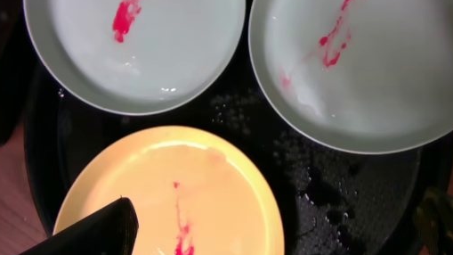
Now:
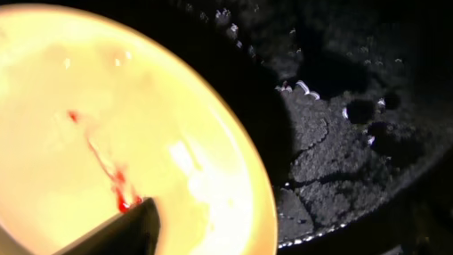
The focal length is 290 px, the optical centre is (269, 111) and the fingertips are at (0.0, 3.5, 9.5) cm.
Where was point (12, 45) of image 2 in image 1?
[165, 140]
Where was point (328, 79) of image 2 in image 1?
[320, 195]
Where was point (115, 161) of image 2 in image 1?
[187, 218]
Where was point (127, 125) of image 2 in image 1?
[205, 197]
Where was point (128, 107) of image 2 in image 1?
[210, 187]
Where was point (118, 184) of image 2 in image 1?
[183, 234]
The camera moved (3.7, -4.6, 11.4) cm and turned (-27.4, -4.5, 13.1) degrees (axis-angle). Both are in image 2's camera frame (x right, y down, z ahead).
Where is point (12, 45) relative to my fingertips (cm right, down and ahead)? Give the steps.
Same point in image 1: (165, 140)
Lens distortion: small
With the camera's turn undone = (165, 140) rotated by (27.4, 4.5, -13.1) degrees = (179, 20)
Shift in x = 179 − 12 = 167 px
Pixels from centre = 179 − 269 = -90 px
Depth = (focal length × move right − pixels from centre × move ahead) / shift = (290 × 3.7 − (-90) × 11.4) / 167 = (1073 − (-1026)) / 167 = 2099 / 167 = 12.6 cm
Right of the camera = (x − centre x) × depth / focal length = (12 − 269) × 12.6 / 290 = -11.2 cm
Down from the camera = (y − centre y) × depth / focal length = (45 − 111) × 12.6 / 290 = -2.9 cm
Offset = (right, down, depth) − fingertips = (-11.2, -2.9, 12.6) − (0.0, 3.5, 9.5) = (-11.2, -6.4, 3.1) cm
Between the fingers? no
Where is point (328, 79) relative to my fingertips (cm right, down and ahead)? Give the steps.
Same point in image 1: (320, 195)
Lens distortion: small
With the camera's turn undone = (320, 195) rotated by (27.4, 4.5, -13.1) degrees = (345, 38)
Shift in y = 38 − 79 = -41 px
Pixels from centre = 38 − 111 = -73 px
Depth = (focal length × move down − pixels from centre × move ahead) / shift = (290 × (-4.6) − (-73) × 11.4) / (-41) = (-1334 − (-832.2)) / (-41) = -501.8 / (-41) = 12.2 cm
Right of the camera = (x − centre x) × depth / focal length = (328 − 269) × 12.2 / 290 = 2.5 cm
Down from the camera = (y − centre y) × depth / focal length = (79 − 111) × 12.2 / 290 = -1.3 cm
Offset = (right, down, depth) − fingertips = (2.5, -1.3, 12.2) − (0.0, 3.5, 9.5) = (2.5, -4.8, 2.7) cm
Between the fingers? no
